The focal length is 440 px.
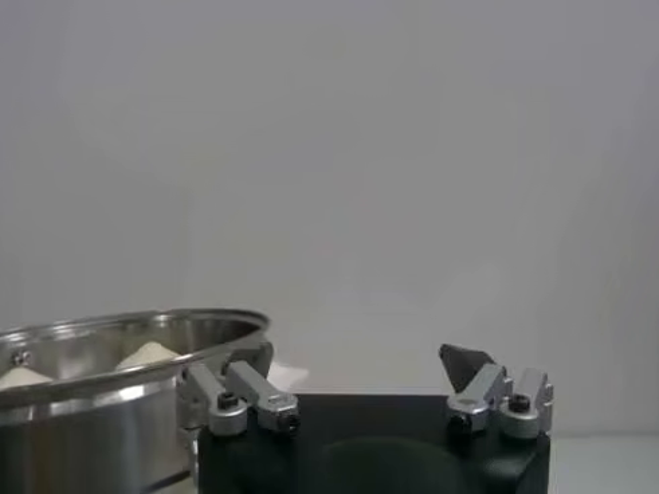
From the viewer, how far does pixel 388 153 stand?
0.625 metres

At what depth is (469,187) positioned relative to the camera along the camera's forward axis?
605mm

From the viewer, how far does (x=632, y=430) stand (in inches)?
23.07

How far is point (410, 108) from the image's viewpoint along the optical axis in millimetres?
616

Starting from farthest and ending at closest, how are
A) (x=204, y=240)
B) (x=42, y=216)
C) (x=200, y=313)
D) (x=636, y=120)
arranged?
(x=42, y=216), (x=204, y=240), (x=636, y=120), (x=200, y=313)

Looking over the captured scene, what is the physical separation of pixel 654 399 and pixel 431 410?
0.587m

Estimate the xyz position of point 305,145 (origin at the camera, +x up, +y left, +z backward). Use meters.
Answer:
(0.150, 0.036, -0.654)

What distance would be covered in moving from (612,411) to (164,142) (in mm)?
769

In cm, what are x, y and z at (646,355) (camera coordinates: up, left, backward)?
(-14.3, -42.1, -57.0)

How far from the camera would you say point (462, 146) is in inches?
23.71

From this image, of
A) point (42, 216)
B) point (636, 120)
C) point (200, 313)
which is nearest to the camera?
point (200, 313)

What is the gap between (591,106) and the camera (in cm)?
57.3

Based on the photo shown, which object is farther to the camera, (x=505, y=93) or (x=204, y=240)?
(x=204, y=240)

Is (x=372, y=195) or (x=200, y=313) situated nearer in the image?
(x=200, y=313)

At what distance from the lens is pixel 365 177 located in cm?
63.4

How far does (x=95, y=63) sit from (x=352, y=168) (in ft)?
1.565

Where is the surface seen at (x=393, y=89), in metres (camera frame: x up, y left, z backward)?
(0.223, -0.091, -0.620)

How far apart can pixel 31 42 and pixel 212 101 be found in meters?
0.362

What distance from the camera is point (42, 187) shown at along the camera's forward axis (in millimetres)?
770

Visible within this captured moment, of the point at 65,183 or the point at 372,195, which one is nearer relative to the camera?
the point at 372,195

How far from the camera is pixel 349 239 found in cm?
64.1

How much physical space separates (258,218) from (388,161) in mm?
213

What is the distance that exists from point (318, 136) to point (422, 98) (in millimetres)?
156
